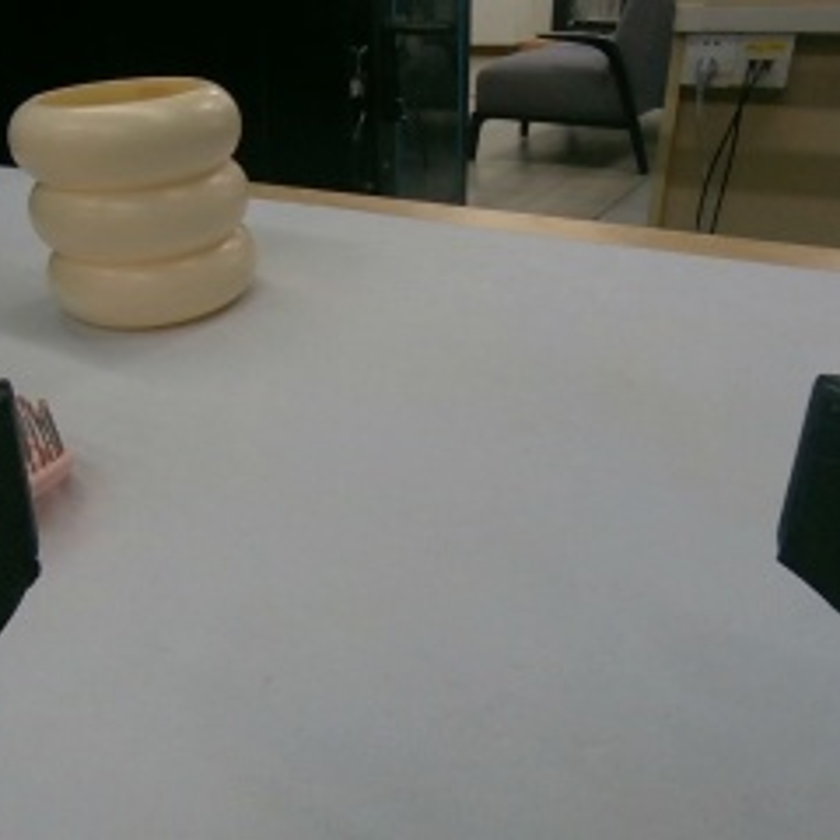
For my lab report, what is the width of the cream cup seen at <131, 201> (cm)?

The cream cup seen at <131, 201>: about 9.6 cm.

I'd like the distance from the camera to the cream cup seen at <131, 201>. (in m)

That's 0.330 m.

